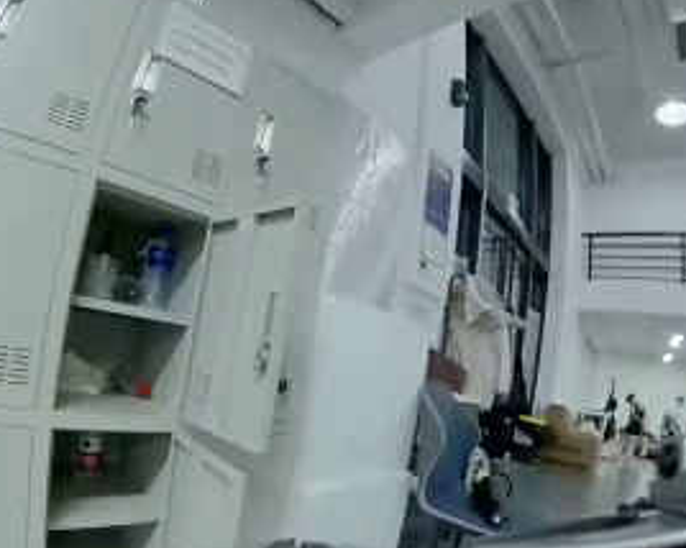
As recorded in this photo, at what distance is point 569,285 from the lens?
237.19 inches

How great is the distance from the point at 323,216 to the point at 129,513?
2.895ft

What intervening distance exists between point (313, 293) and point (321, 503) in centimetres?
55.8

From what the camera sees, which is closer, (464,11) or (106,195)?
(106,195)

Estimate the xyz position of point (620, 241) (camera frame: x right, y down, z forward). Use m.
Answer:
(4.993, -0.739, 6.436)

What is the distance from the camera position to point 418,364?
128.6 centimetres

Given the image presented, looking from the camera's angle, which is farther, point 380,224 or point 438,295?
point 438,295

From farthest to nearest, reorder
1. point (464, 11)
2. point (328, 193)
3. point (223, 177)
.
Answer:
point (464, 11) → point (328, 193) → point (223, 177)

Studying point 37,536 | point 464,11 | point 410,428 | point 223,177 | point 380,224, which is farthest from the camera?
point 464,11

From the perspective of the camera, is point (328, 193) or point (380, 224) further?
point (380, 224)

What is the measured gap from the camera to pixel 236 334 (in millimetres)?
671

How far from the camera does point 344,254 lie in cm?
126.9

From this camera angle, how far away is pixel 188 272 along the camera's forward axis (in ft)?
2.847

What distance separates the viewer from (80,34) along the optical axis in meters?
0.611

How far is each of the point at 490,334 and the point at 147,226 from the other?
8.091ft

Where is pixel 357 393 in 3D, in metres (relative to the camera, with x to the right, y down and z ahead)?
(0.044, 0.334, 1.057)

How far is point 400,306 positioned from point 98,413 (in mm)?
1745

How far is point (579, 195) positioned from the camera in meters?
7.197

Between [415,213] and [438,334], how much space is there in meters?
0.789

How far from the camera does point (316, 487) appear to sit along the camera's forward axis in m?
0.905

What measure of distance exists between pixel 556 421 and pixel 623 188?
15.868 ft

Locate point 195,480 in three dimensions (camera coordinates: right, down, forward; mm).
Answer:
(-269, 374, 608)

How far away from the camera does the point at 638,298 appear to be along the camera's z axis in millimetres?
5932
